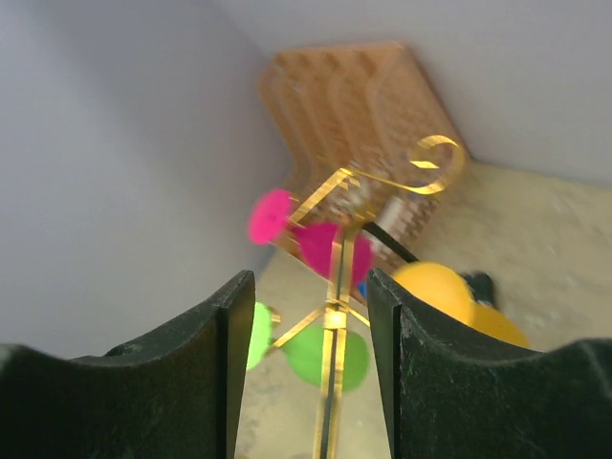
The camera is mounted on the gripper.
If you measured from the camera, would the spot at pixel (63, 332) or the spot at pixel (481, 226) be closer?

The spot at pixel (481, 226) is closer.

How far away from the viewer does the spot at pixel (245, 75) sit (centimeters)?

That's 76.1 cm.

the depth at the spot at pixel (215, 125) (centimeters)?

That's 75.8 cm.

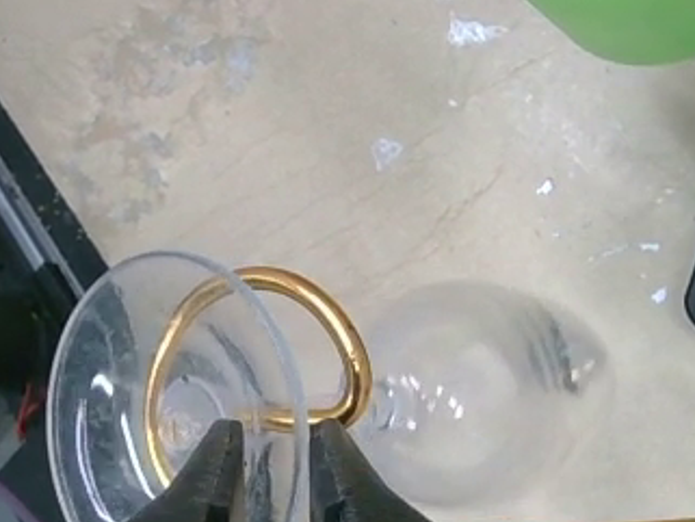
If you measured from the camera, would the spot at pixel (455, 473) or the spot at pixel (74, 176) be closer?

The spot at pixel (455, 473) is closer.

How far away from the viewer does the spot at pixel (672, 196) sit (centimeters)?

That's 38.4 cm.

the depth at the spot at pixel (224, 5) (centimeters)?

That's 50.2 cm.

